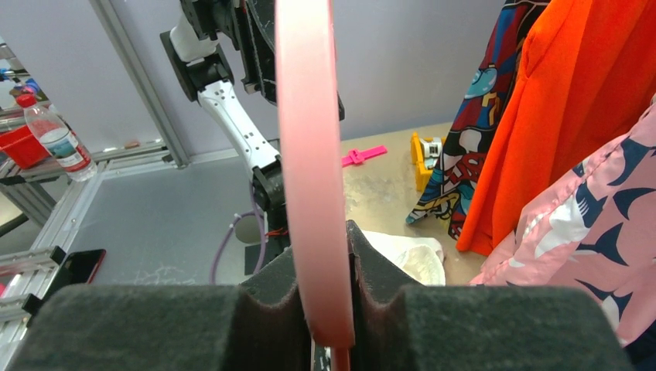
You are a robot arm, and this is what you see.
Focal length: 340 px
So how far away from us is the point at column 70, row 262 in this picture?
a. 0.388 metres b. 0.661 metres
b

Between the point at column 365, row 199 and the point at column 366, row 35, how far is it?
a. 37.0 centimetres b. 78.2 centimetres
a

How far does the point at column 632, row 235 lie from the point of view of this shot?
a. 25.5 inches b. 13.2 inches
b

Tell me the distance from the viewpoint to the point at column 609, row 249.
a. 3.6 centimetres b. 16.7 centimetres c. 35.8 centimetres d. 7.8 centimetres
c

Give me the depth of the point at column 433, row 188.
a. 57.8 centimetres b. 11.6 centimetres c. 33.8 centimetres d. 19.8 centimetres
a

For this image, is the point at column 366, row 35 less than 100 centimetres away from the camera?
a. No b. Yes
b

